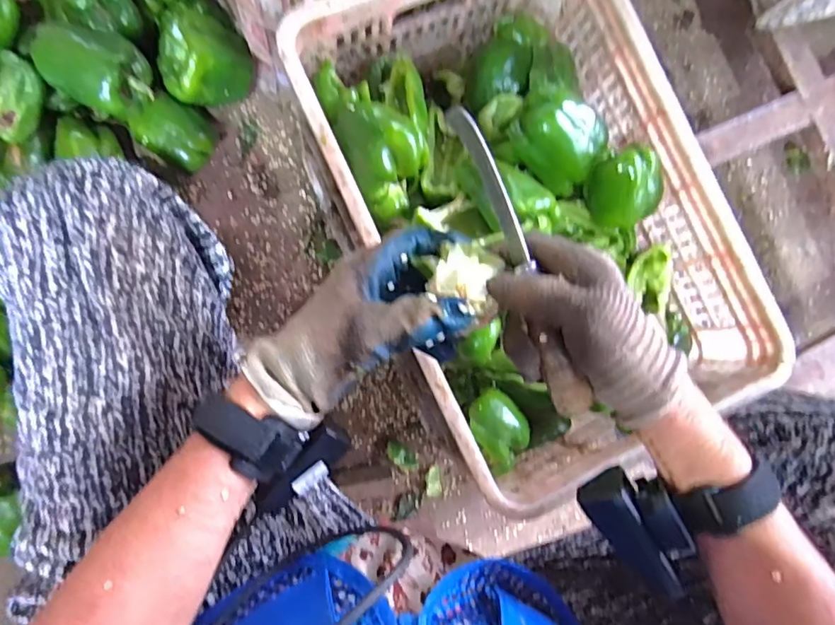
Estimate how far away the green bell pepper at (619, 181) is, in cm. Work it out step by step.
Opposite edges: (624, 146), (624, 229)
Physical size: about 8.9 cm
Apparent size = 229 - 146 = 83 px
Focal length: about 530 px
Distance from the camera = focal length * physical size / apparent size = 530 * 8.9 / 83 = 56.8 cm
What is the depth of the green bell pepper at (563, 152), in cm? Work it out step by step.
Opposite edges: (523, 108), (591, 166)
Physical size: about 9.7 cm
Apparent size = sqrt((591 - 523)^2 + (166 - 108)^2) = 89 px
Distance from the camera = focal length * physical size / apparent size = 530 * 9.7 / 89 = 57.8 cm
